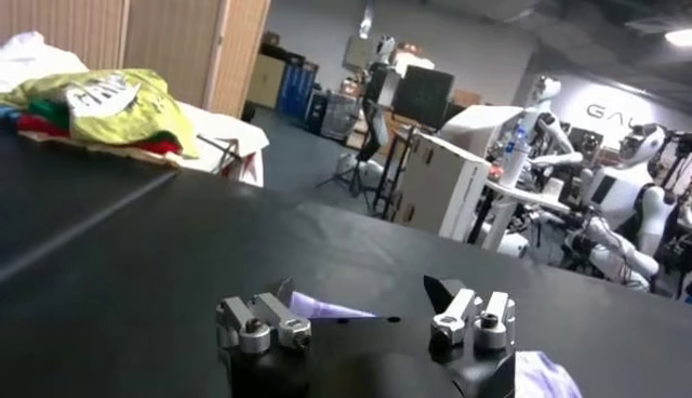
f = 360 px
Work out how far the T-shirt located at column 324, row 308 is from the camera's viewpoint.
27.6 cm
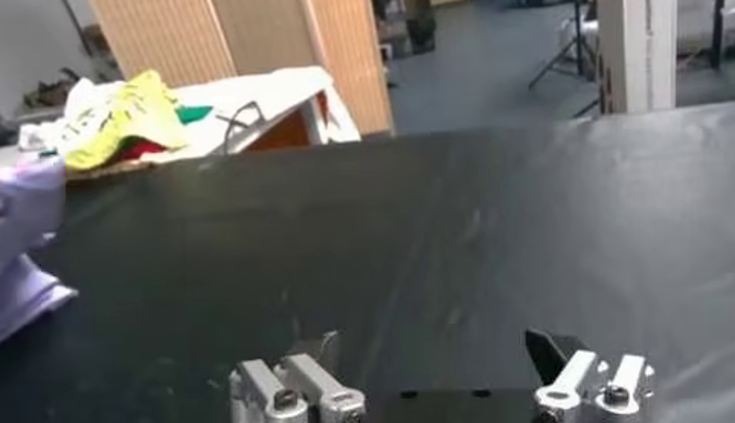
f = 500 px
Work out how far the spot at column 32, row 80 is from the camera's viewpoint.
369.6 cm
